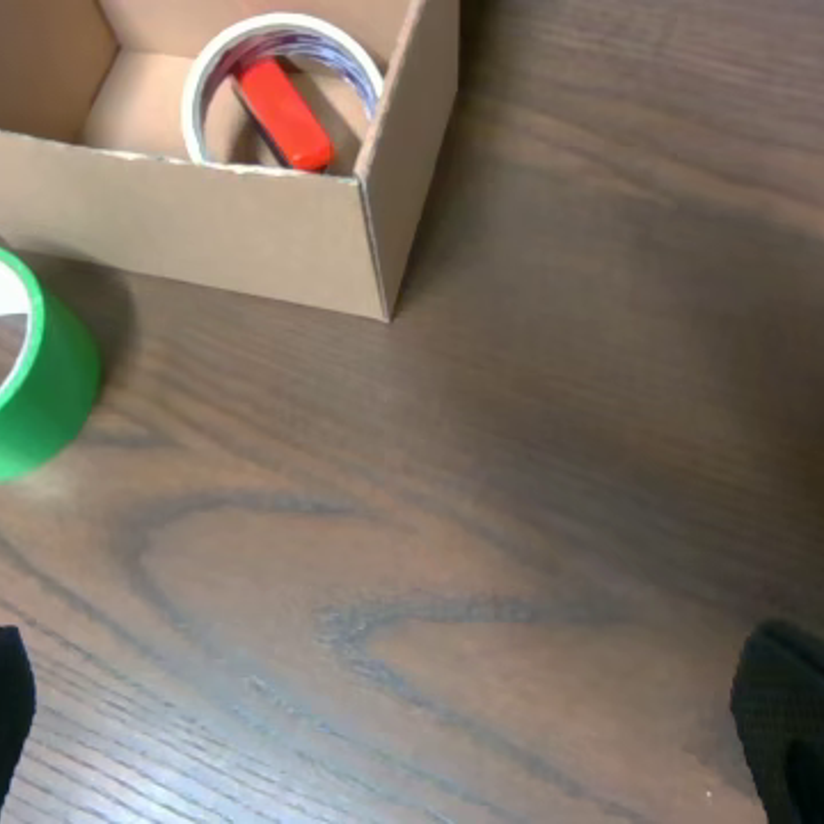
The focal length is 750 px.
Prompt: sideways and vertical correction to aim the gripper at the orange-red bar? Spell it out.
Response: Left four centimetres / up five centimetres.

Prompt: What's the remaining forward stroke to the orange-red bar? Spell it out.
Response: Twenty-seven centimetres.

